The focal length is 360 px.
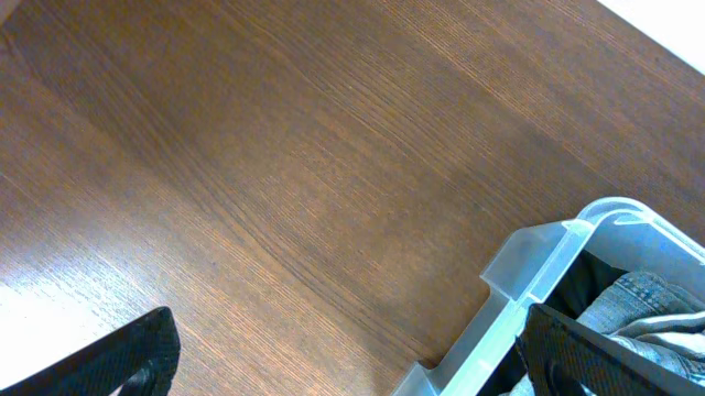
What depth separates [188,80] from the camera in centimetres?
36.9

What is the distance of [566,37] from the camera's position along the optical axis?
36.7 cm

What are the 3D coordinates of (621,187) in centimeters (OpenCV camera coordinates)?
(26.9, -1.2, 35.6)

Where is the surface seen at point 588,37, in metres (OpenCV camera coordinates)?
(0.244, -0.167, 0.367)

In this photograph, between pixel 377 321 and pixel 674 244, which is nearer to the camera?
pixel 674 244

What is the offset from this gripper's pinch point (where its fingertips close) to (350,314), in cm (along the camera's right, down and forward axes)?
(-0.2, 7.9, 25.5)

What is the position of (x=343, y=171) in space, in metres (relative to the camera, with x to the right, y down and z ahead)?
(-0.011, -0.028, 0.360)

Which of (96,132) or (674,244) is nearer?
(674,244)

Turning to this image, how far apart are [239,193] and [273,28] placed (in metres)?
0.176

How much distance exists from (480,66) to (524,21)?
0.068 m

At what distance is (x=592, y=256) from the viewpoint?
0.335m

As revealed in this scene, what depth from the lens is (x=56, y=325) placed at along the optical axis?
35.3 cm

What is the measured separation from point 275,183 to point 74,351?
0.260m

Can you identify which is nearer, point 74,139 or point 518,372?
point 518,372

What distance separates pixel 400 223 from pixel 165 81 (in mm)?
283

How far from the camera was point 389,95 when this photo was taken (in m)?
0.365

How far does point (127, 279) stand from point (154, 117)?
0.550 feet

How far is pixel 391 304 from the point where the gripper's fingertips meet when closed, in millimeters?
267

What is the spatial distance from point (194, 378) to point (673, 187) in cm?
51.3

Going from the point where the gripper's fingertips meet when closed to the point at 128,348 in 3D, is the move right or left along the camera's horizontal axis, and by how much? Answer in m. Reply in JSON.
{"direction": "left", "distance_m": 0.046}

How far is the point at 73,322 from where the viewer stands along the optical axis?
353 mm

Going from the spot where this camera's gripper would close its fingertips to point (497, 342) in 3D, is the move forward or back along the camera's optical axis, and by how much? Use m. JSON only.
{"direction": "forward", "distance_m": 0.132}

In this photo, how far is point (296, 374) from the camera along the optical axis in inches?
13.66

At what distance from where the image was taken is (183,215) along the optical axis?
14.14 inches

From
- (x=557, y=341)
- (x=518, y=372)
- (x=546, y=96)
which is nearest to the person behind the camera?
(x=557, y=341)

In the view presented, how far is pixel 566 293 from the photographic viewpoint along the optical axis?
0.335 meters

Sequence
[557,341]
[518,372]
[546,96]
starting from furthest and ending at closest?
[546,96]
[518,372]
[557,341]
